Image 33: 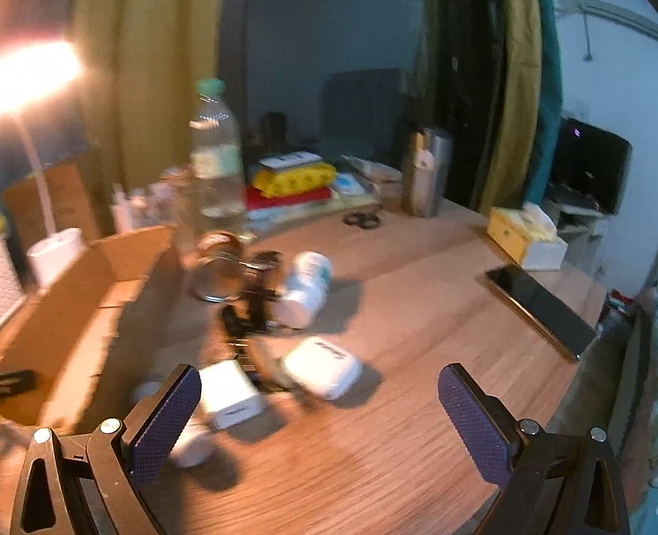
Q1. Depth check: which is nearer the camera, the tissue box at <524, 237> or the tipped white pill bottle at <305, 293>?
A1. The tipped white pill bottle

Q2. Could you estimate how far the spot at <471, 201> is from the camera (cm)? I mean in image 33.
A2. 104.5 centimeters

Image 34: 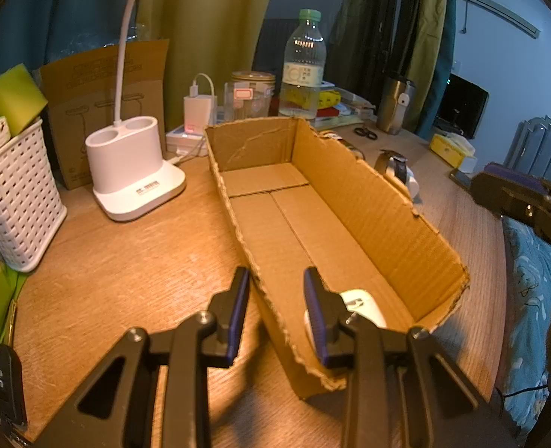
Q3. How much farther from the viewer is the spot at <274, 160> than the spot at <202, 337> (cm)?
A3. 22.2 centimeters

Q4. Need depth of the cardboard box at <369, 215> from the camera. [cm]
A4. 19.5 centimeters

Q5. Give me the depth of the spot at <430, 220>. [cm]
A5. 27.0 centimeters

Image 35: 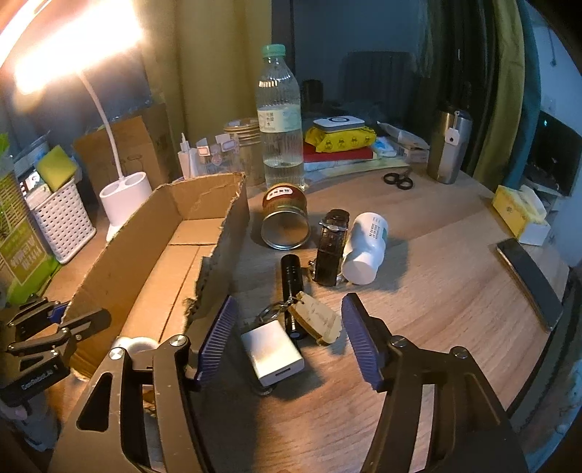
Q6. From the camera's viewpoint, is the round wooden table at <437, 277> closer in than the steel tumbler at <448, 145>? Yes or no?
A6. Yes

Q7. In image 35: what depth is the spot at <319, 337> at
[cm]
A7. 16.3 centimeters

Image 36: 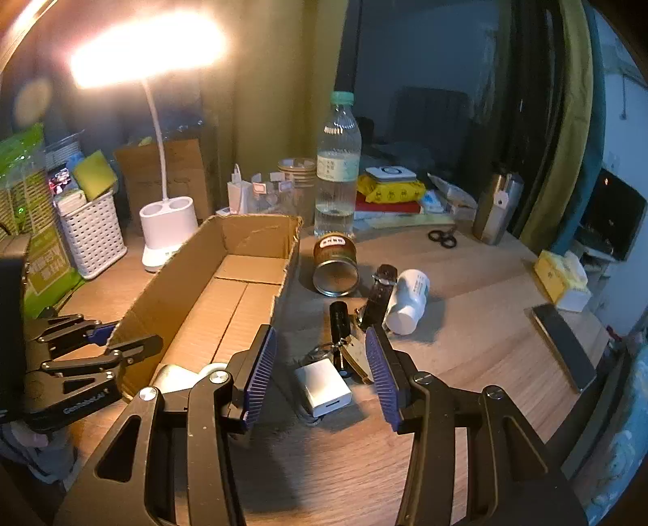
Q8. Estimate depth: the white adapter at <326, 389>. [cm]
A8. 18.2 centimeters

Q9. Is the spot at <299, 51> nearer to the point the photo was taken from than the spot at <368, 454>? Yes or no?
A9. No

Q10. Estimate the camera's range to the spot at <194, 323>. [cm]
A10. 24.7 centimeters

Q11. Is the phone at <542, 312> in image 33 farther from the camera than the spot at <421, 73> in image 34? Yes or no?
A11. No

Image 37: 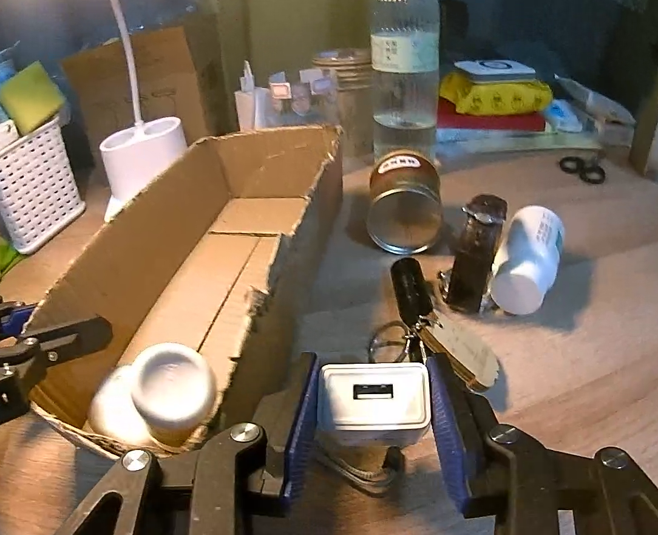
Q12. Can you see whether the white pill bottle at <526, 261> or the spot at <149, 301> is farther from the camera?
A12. The spot at <149, 301>

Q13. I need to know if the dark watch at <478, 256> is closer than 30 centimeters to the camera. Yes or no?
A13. Yes

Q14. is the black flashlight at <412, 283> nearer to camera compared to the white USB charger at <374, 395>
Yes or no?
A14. No

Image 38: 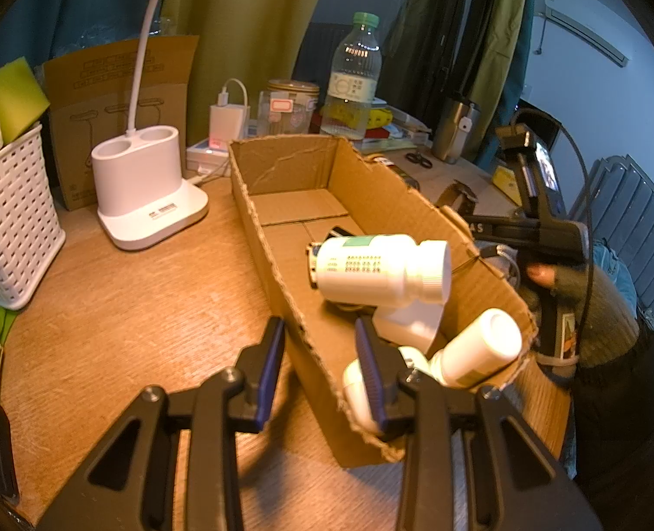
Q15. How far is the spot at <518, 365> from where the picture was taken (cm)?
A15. 9.6 centimeters

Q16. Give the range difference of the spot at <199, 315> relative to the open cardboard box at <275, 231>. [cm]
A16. -7.4 centimeters

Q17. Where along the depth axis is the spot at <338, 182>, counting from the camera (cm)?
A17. 28.1 centimeters

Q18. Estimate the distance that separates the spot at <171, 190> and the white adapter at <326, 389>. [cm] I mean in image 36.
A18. 37.5 centimeters

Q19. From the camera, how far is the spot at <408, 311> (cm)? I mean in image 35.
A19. 18.7 centimeters

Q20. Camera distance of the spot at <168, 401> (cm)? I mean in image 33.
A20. 7.7 centimeters

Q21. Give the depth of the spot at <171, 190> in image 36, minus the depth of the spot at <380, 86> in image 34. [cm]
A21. -62.2 centimeters

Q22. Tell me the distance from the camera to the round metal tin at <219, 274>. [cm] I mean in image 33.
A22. 27.8 centimeters

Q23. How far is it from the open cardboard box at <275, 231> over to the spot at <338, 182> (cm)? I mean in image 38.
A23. 9.8 centimeters

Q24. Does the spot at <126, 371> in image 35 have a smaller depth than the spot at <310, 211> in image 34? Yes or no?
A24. Yes

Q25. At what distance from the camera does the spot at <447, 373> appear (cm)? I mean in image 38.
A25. 12.8 centimeters

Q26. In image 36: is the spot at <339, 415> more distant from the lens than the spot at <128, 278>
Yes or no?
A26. No

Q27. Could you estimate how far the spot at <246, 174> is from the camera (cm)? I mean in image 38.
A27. 24.6 centimeters

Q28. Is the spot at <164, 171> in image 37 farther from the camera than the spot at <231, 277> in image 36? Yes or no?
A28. No

